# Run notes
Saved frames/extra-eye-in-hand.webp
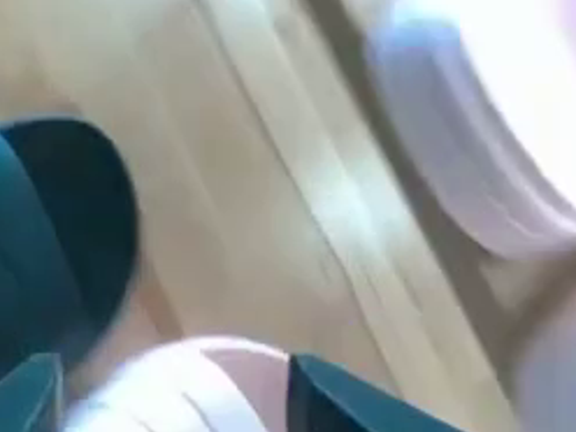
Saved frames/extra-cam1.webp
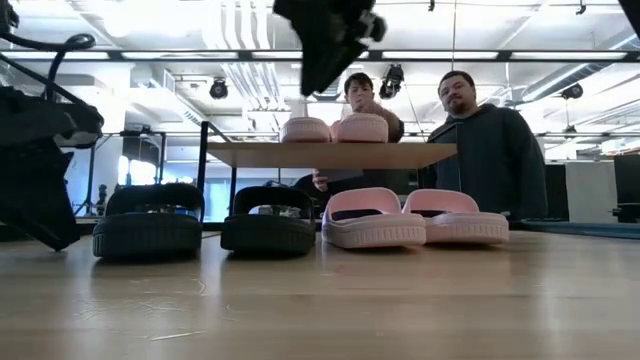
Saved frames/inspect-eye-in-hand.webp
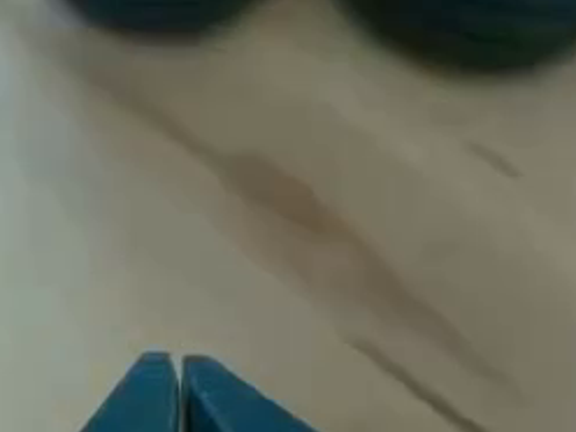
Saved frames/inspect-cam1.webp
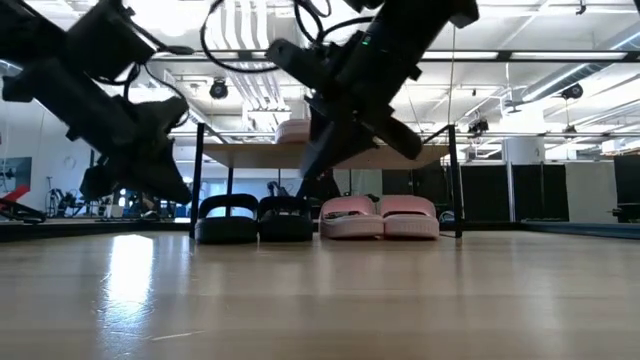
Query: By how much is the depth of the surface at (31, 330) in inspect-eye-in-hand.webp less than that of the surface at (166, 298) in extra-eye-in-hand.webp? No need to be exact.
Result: 13cm.
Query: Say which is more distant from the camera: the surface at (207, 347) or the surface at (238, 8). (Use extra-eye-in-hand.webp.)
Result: The surface at (238, 8).
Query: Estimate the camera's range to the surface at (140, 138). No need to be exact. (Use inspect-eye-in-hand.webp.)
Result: Roughly 20cm.
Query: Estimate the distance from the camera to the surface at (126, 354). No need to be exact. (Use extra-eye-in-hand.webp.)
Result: Roughly 30cm.
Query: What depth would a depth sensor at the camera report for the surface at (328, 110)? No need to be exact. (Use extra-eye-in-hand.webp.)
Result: Roughly 42cm.
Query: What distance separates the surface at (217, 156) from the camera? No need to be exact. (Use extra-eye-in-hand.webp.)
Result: Roughly 36cm.
